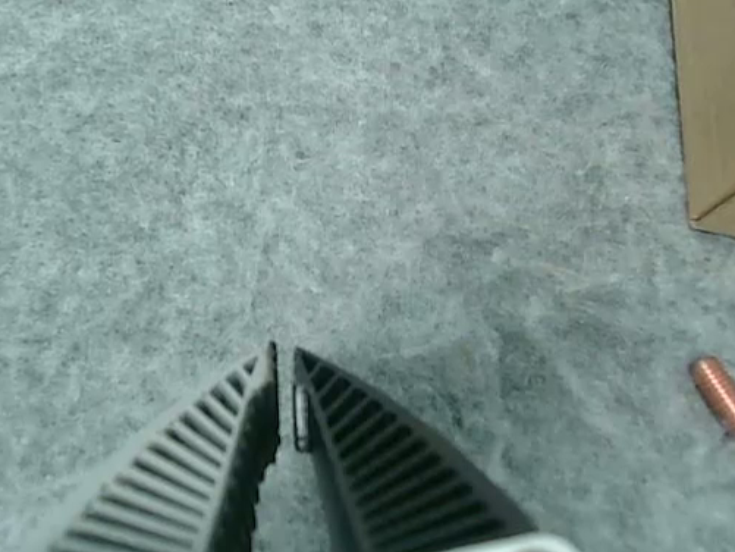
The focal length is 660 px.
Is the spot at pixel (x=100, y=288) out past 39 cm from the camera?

no

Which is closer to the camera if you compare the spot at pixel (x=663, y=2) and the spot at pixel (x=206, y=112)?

That's the spot at pixel (x=206, y=112).

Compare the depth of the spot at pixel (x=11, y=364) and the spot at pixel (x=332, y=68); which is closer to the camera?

The spot at pixel (x=11, y=364) is nearer.

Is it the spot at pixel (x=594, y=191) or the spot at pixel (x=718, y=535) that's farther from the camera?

The spot at pixel (x=594, y=191), I'd say.

